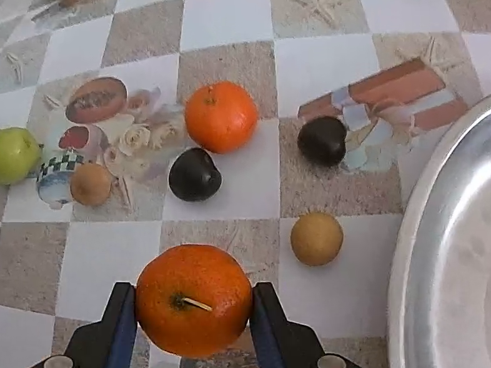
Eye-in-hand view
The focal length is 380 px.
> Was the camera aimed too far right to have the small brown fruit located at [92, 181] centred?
yes
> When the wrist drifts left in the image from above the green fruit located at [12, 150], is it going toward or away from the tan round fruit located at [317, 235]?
away from
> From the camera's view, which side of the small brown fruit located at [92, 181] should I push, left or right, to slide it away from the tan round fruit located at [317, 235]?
right
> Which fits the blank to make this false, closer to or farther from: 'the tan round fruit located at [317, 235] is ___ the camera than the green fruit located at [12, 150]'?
farther from
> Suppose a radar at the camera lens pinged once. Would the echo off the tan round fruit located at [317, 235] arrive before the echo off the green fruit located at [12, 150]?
yes
